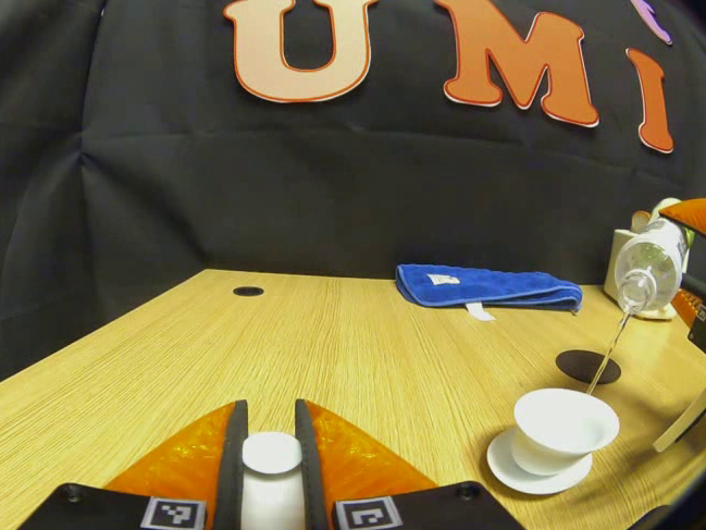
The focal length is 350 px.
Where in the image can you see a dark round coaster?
(586, 367)

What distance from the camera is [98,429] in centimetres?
18.7

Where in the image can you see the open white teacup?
[565,424]

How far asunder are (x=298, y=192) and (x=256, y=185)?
87mm

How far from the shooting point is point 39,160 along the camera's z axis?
0.393 m

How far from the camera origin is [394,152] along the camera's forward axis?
2.117ft

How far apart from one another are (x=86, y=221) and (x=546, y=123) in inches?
39.46

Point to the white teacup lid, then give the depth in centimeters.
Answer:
(271, 481), 8.9 centimeters

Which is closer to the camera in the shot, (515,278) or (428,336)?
(428,336)

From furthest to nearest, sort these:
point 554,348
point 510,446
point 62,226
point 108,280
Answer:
1. point 108,280
2. point 62,226
3. point 554,348
4. point 510,446

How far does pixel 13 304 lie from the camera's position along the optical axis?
367 millimetres

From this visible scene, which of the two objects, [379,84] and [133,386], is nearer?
[133,386]

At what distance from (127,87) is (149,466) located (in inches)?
29.86

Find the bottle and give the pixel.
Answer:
(652, 269)

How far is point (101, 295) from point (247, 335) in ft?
1.559

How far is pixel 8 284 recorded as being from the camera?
355 millimetres

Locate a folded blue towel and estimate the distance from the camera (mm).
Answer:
[488, 287], 625 mm

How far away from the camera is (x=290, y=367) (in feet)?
1.183

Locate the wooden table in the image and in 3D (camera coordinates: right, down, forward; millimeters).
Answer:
(222,350), at (-150, 117, 379)

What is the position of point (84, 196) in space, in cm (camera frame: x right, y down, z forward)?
(-54.0, -16.5, 54.4)

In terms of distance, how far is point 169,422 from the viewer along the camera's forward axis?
0.735 feet

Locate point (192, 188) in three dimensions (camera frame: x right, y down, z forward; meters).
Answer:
(-0.325, -0.181, 0.643)

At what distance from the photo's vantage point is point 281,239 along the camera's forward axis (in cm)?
70.5
